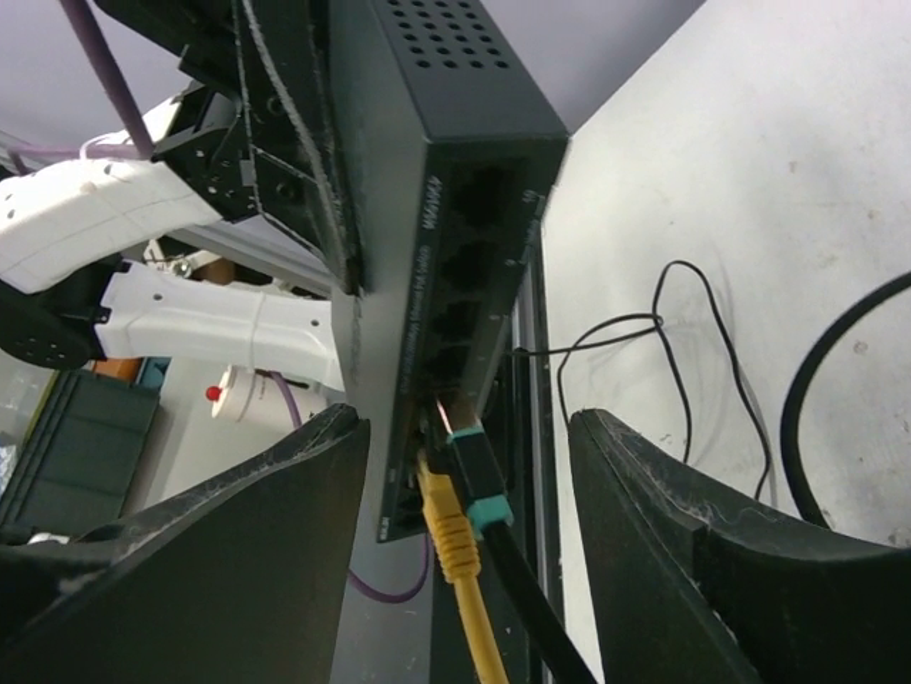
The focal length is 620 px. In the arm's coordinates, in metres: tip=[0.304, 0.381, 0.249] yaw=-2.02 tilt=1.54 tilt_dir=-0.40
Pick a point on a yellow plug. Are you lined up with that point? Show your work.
Yellow plug: pixel (446, 520)
Where the gripper would land, going straight down: (465, 416)
Gap right in the picture ≈ -0.022 m
Gap up in the picture ≈ -0.017 m
Picture right, in the arm's axes = (cos(yaw), sin(yaw)) = (cos(-2.02), sin(-2.02)) = (-0.434, -0.901)
Picture up, in the arm's axes = (-sin(yaw), cos(yaw)) = (0.901, -0.434)
Move = gap right × picture right + gap up × picture up = -0.022 × (-0.434, -0.901) + (-0.017) × (0.901, -0.434) = (-0.006, 0.027) m
New position = tip + move = (0.304, 0.381) + (-0.006, 0.027) = (0.298, 0.408) m
Distance to move = √((-0.006)² + 0.027²) = 0.028 m
Lined up (within 0.02 m)? 0.028 ≥ 0.02, so no
